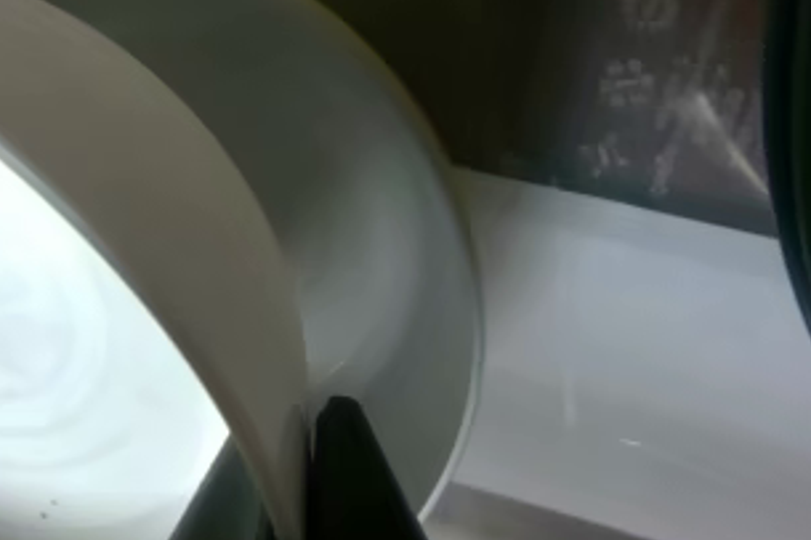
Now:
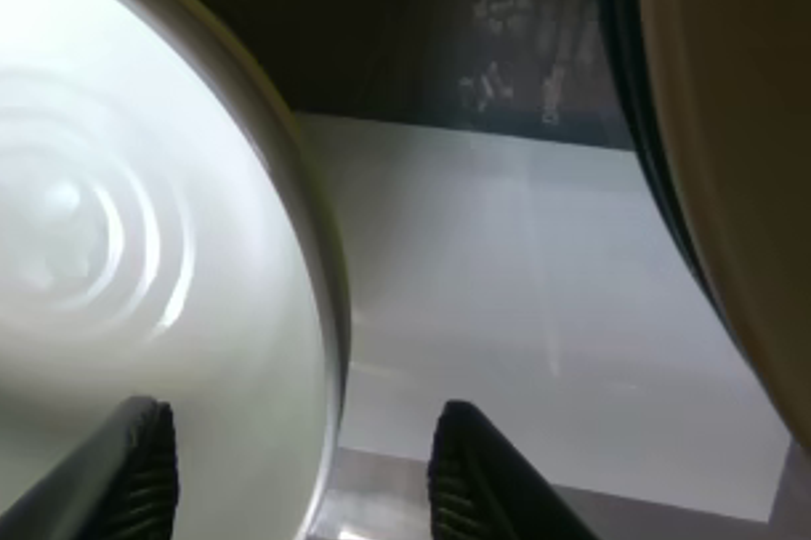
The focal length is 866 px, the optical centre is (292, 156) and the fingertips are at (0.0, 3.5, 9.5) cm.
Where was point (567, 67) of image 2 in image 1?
[681, 146]
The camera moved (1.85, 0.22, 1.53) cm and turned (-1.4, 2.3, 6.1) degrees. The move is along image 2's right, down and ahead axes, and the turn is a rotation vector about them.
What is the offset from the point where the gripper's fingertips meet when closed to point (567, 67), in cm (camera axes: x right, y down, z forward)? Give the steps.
In image 1: (681, 146)
Lens distortion: small
With the camera's turn undone = (681, 146) rotated by (1.4, -2.3, -6.1) degrees = (636, 86)
Parallax in x = 636 - 567 = 69 px
Pixels from centre = 636 - 292 = 344 px
Depth = (focal length * move right - pixels from centre * move ahead) / parallax = (866 * 1.85 - 344 * 1.53) / 69 = (1602.1 - 526.32) / 69 = 1075.78 / 69 = 15.6 cm
Right of the camera = (x - centre x) * depth / focal length = (567 - 292) * 15.6 / 866 = 5.0 cm
Down from the camera = (y - centre y) * depth / focal length = (67 - 156) * 15.6 / 866 = -1.6 cm
From the fingertips = (right, down, depth) - fingertips = (5.0, -1.6, 15.6) - (0.0, 3.5, 9.5) = (5.0, -5.1, 6.1) cm
If I closed now, would that point be between the fingertips? no
